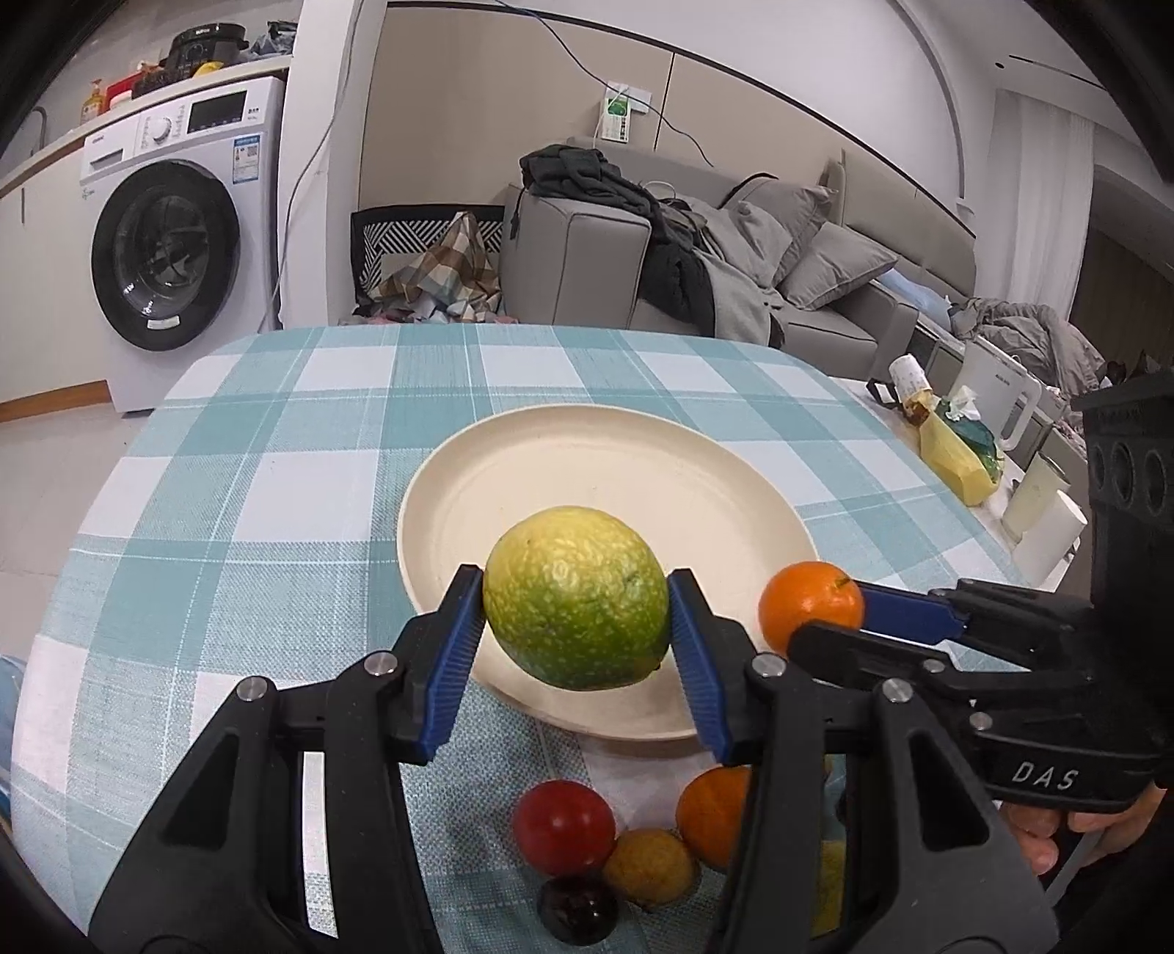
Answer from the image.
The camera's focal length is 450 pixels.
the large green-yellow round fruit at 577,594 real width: 4.4 centimeters.
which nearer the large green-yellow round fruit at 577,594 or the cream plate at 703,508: The large green-yellow round fruit.
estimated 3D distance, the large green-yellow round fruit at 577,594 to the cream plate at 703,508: 16.8 centimeters.
